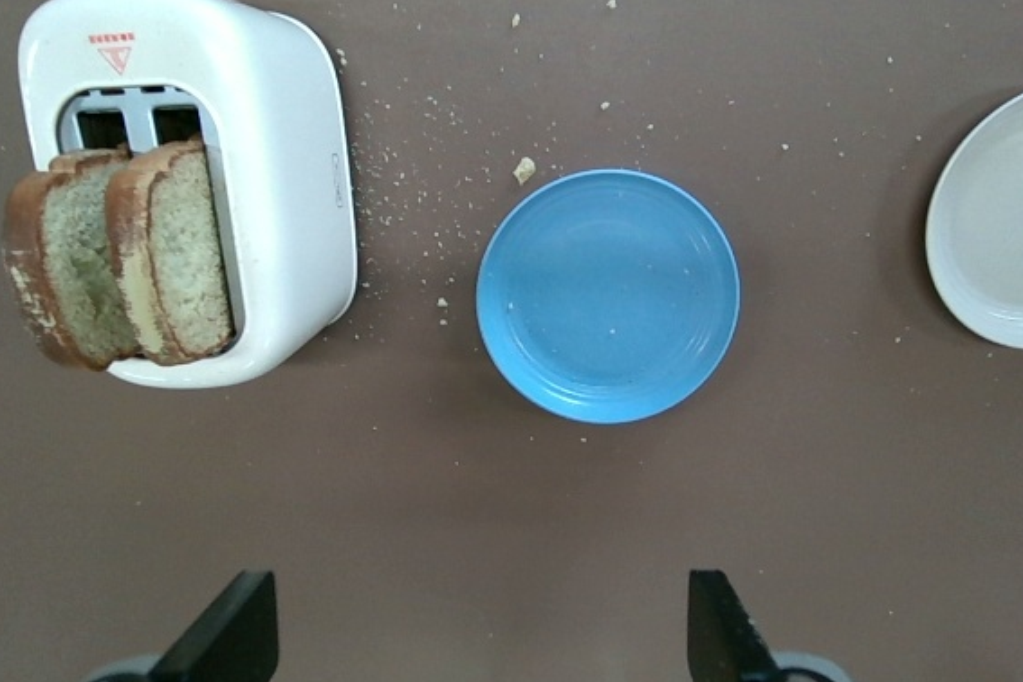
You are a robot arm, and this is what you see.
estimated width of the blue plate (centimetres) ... 20
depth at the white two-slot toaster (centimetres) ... 36
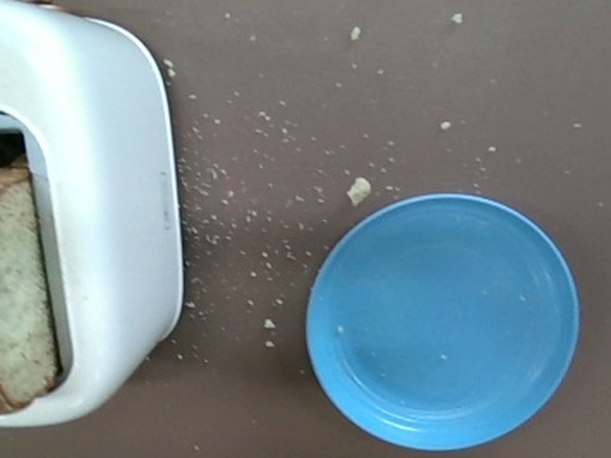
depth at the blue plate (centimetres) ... 50
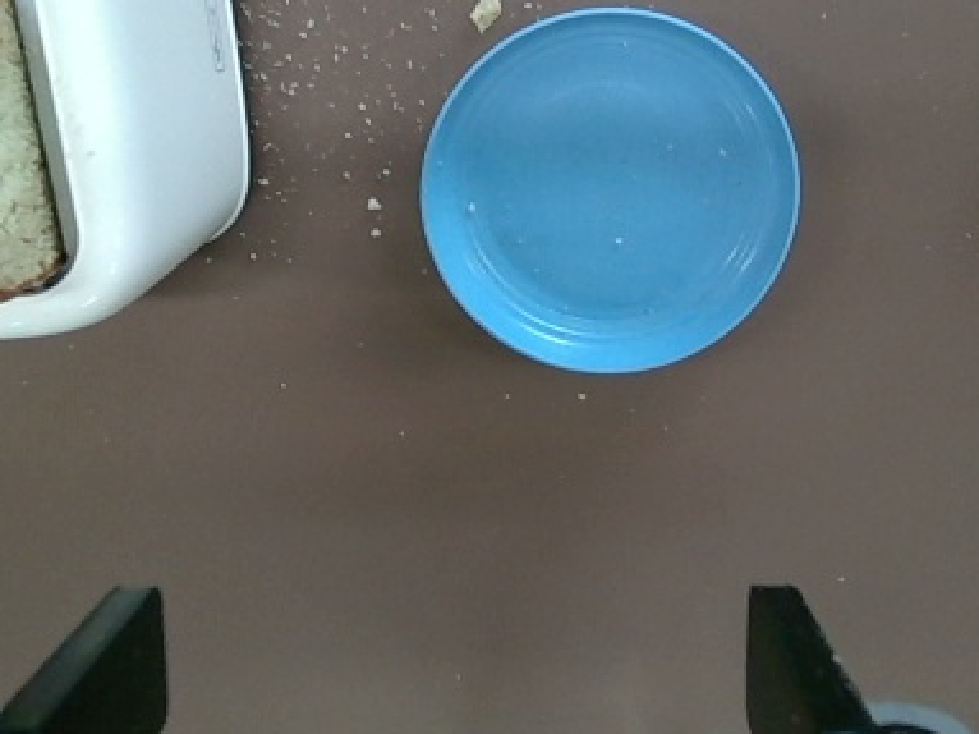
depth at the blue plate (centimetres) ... 53
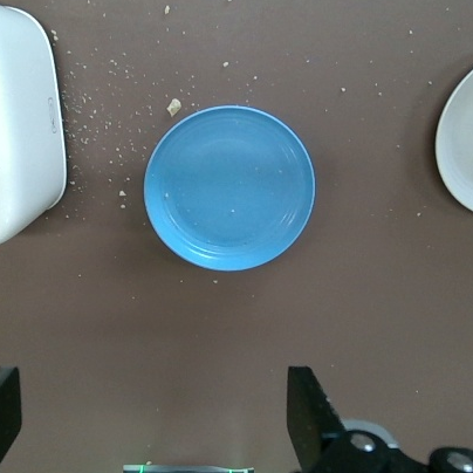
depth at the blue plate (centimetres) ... 54
